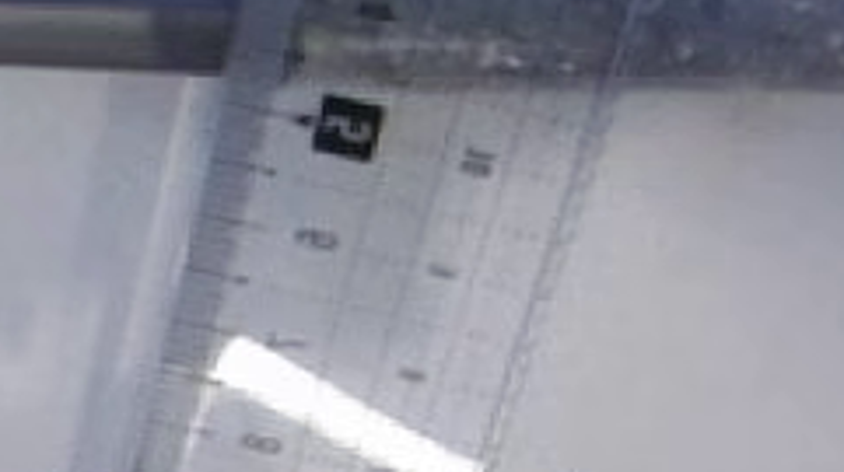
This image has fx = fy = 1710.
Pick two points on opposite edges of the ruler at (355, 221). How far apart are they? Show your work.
Physical size ≈ 2.9 cm
Edges: (207, 173), (547, 283)
Apparent size = √((547 - 207)² + (283 - 173)²) = 357 px
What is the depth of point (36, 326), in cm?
16.0
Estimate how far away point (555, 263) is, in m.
0.138
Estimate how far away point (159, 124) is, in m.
0.152
